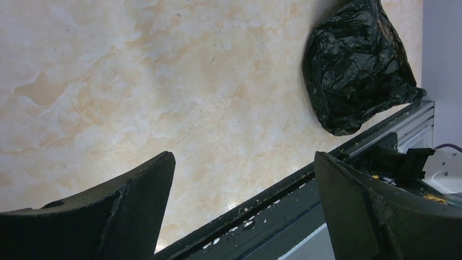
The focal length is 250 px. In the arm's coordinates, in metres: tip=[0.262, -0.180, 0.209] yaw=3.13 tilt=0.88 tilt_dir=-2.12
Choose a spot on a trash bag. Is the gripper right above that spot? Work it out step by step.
Trash bag: at (356, 69)
Spot straight below the gripper: (162, 118)
Offset right in the image: about 0.341 m
Offset up in the image: about 0.073 m
Image right, in the arm's axes = (cos(yaw), sin(yaw)) = (cos(3.13), sin(3.13)) = (-1.000, 0.012)
Image up, in the arm's axes = (-sin(yaw), cos(yaw)) = (-0.012, -1.000)
Move = offset right * image right + offset up * image up = 0.341 * (-1.000, 0.012) + 0.073 * (-0.012, -1.000) = (-0.342, -0.069) m
Target = tip + move = (0.262, -0.180) + (-0.342, -0.069) = (-0.080, -0.249) m
Length of the move = sqrt((-0.342)^2 + (-0.069)^2) = 0.349 m
Lined up (within 0.02 m)? 0.349 >= 0.02, so no
